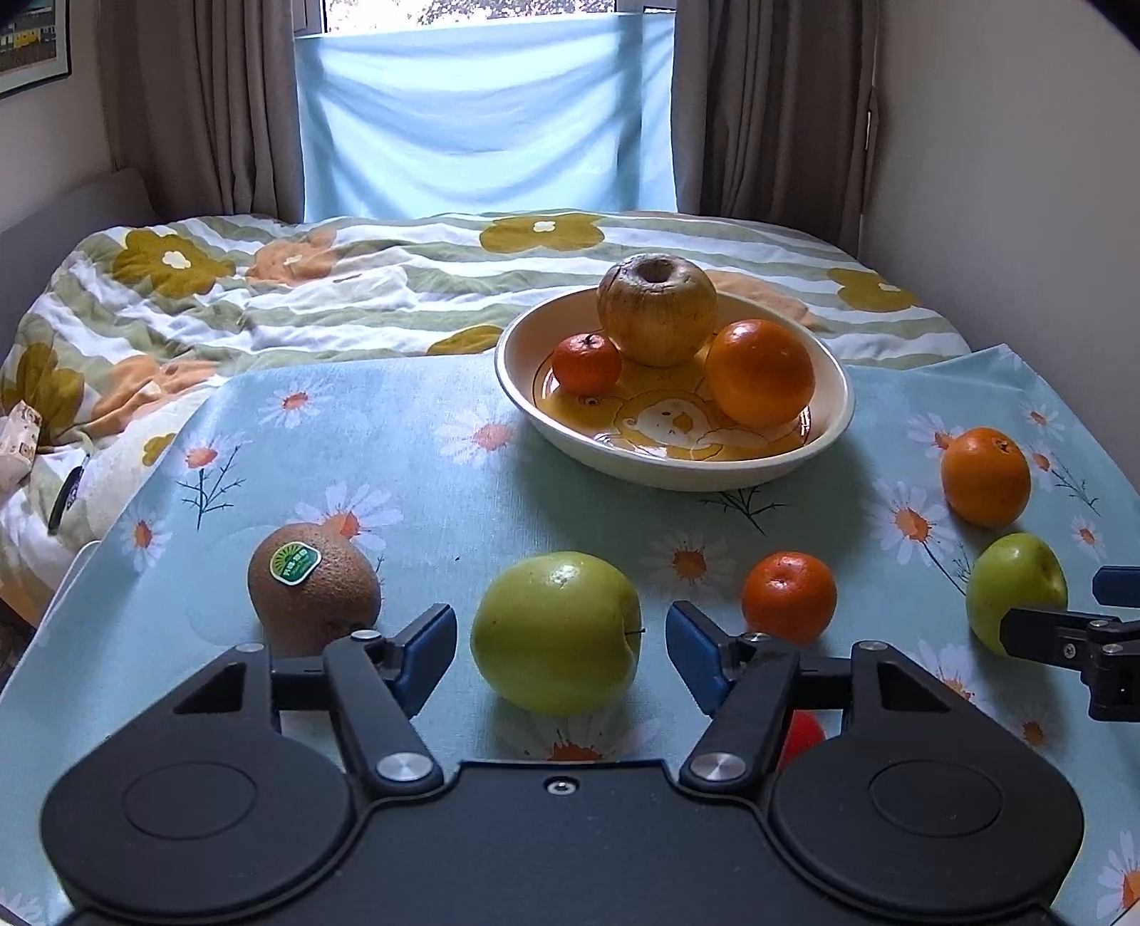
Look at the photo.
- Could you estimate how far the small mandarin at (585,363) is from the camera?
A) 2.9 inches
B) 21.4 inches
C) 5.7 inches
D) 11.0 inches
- D) 11.0 inches
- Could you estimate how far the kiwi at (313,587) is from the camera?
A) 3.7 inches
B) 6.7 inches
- B) 6.7 inches
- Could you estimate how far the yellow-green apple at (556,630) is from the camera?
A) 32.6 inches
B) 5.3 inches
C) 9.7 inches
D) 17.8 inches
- B) 5.3 inches
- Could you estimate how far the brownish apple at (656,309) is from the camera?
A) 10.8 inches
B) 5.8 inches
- A) 10.8 inches
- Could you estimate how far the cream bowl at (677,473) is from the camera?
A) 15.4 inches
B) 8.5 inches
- B) 8.5 inches
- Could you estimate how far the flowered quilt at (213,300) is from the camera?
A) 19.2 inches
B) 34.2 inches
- B) 34.2 inches
